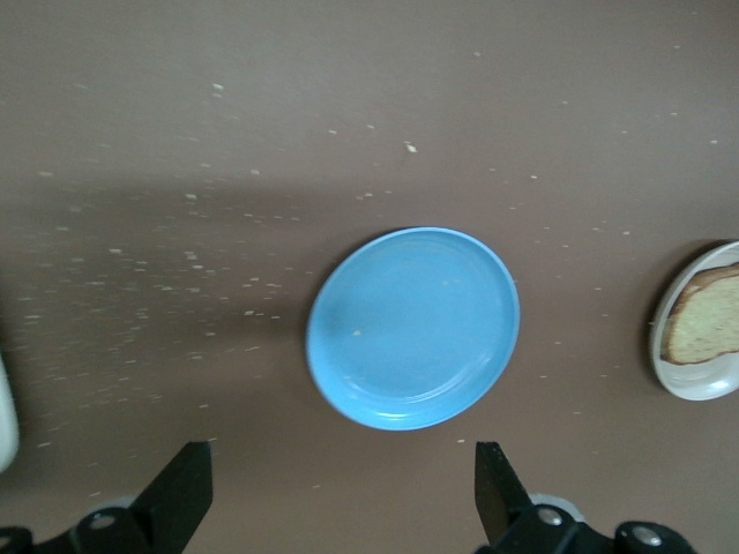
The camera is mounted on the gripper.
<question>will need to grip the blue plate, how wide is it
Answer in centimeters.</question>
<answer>20 centimeters</answer>
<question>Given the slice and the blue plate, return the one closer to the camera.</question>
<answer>the blue plate</answer>
